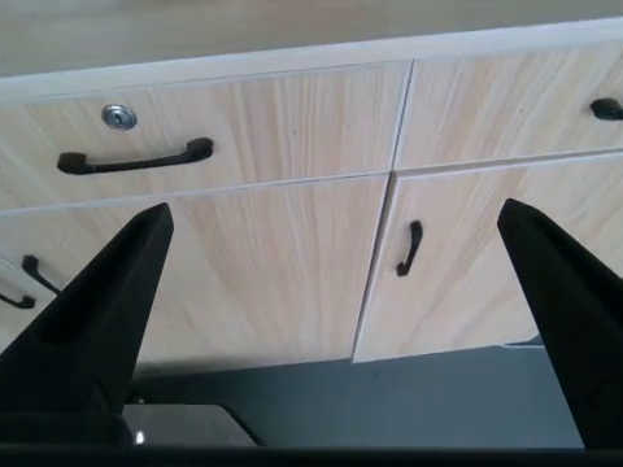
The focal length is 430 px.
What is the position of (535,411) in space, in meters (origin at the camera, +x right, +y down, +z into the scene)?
(0.547, 0.437, 1.030)

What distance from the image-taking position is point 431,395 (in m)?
1.03

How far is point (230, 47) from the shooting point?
0.27 metres

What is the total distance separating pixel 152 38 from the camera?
276mm

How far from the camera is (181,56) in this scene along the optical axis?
0.27 m

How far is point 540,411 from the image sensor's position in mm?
1031

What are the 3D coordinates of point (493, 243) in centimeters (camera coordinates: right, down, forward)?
(23.8, 1.3, 55.2)

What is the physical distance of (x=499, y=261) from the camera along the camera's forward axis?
611 mm

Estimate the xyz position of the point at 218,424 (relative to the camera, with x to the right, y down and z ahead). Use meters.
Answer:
(-0.208, 0.429, 0.941)

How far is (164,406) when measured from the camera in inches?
37.87

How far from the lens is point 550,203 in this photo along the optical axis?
1.561ft

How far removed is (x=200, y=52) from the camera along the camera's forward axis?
0.27m
